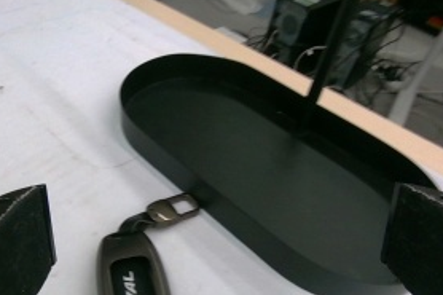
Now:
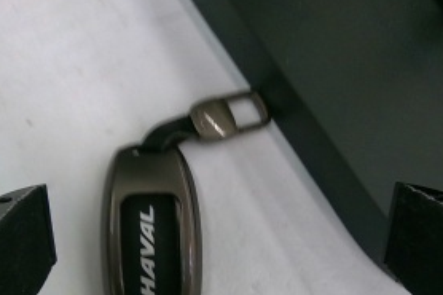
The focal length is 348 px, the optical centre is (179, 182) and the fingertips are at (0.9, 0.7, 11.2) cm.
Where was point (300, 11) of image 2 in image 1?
[206, 147]
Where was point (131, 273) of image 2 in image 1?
out of view
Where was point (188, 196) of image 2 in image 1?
[155, 260]
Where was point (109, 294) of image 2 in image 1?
out of view
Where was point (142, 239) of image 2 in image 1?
[127, 293]
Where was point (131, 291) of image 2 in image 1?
out of view
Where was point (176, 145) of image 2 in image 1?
[141, 231]
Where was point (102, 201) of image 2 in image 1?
[96, 274]
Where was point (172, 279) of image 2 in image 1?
out of view
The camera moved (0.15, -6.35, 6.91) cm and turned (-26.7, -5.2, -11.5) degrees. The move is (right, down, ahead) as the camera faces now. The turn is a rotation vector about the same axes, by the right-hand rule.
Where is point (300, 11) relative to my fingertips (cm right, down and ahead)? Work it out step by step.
Same point in image 1: (206, 147)
Lens distortion: small
Without the rotation = (206, 147) rotated by (26.7, 5.2, 11.5) degrees = (272, -28)
Parallax in y = -28 − 11 = -39 px
Pixels from centre = -28 − 182 = -210 px
Depth = (focal length × move down − pixels from centre × move ahead) / parallax = (348 × (-6.35) − (-210) × 6.91) / (-39) = (-2209.8 − (-1451.1)) / (-39) = -758.7 / (-39) = 19.5 cm
Right of the camera = (x − centre x) × depth / focal length = (300 − 179) × 19.5 / 348 = 6.8 cm
Down from the camera = (y − centre y) × depth / focal length = (11 − 182) × 19.5 / 348 = -9.6 cm
Offset = (right, down, depth) − fingertips = (6.8, -9.6, 19.5) − (0.9, 0.7, 11.2) = (5.9, -10.3, 8.3) cm
Would the fingertips close on that exact spot? no
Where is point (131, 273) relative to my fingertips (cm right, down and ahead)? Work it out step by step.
Same point in image 1: out of view, so can't triangulate
Depth ≈ 13.7 cm
Right of the camera = (x − centre x) × depth / focal length = (131 − 179) × 13.7 / 348 = -1.9 cm
Down from the camera = (y − centre y) × depth / focal length = (273 − 182) × 13.7 / 348 = 3.6 cm
Offset = (right, down, depth) − fingertips = (-1.9, 3.6, 13.7) − (0.9, 0.7, 11.2) = (-2.8, 2.9, 2.5) cm
Would the fingertips close on that exact spot? no
